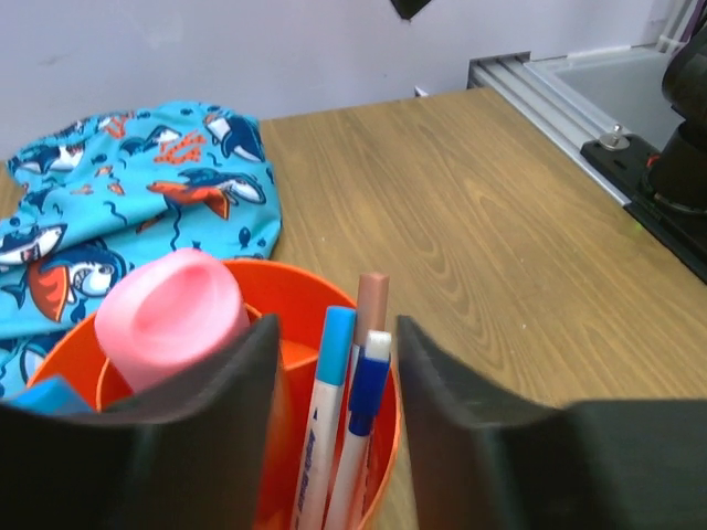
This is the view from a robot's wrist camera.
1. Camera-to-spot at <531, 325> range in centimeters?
30.6 cm
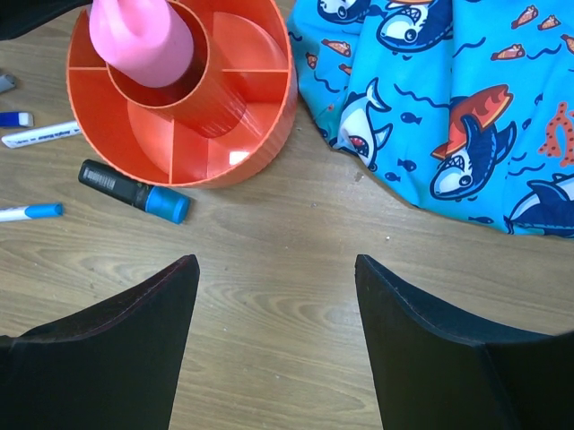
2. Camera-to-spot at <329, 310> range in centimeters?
31.5 cm
